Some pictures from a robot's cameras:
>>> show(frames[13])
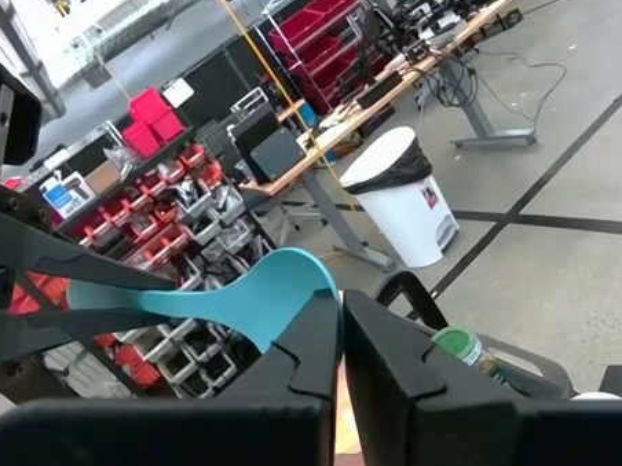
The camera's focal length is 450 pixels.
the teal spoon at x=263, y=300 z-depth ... 0.14 m
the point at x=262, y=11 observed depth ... 4.95 m
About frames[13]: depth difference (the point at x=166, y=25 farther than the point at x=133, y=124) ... 2.47 m
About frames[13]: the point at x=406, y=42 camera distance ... 2.93 m
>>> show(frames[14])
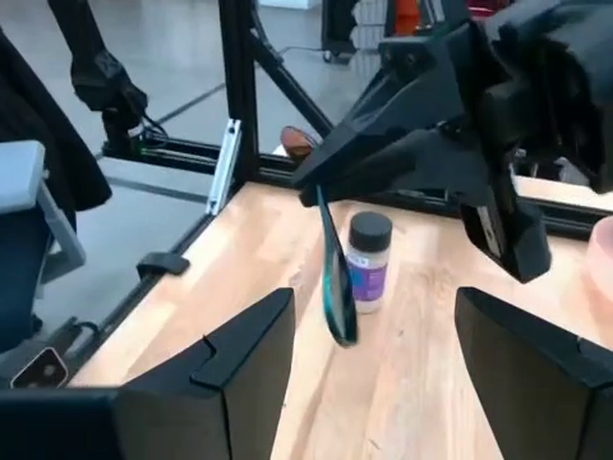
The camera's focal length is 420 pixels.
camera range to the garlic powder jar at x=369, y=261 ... 0.42 m
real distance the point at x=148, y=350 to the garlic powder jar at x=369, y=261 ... 0.24 m
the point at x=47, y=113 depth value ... 1.05 m
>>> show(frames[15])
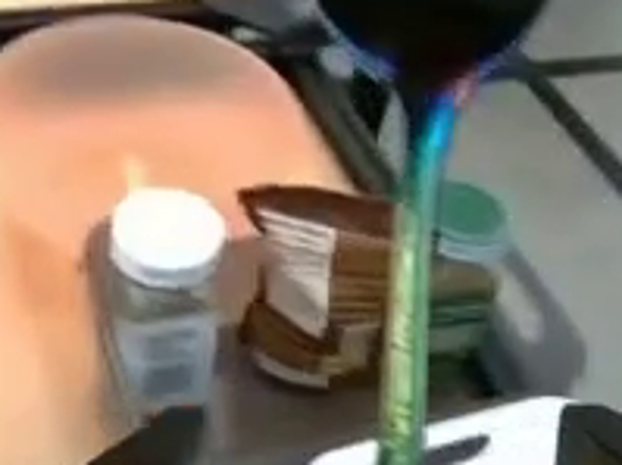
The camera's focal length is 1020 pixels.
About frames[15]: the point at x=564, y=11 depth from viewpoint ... 2.64 m
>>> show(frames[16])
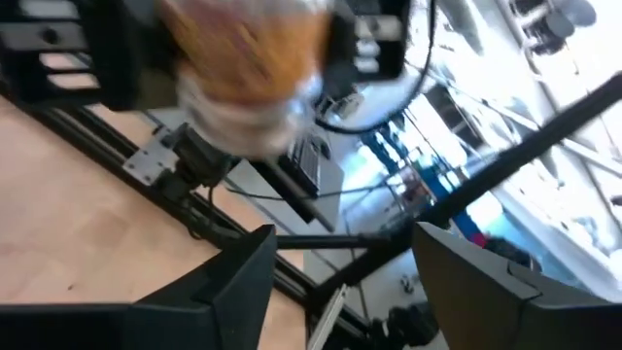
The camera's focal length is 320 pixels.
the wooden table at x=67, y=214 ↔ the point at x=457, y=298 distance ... 0.46 m
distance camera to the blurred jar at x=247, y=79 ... 0.08 m
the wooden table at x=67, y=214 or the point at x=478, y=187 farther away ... The point at x=478, y=187
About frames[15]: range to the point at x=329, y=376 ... 0.48 m
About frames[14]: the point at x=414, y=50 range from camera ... 0.16 m
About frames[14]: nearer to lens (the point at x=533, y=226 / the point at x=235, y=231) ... The point at x=533, y=226
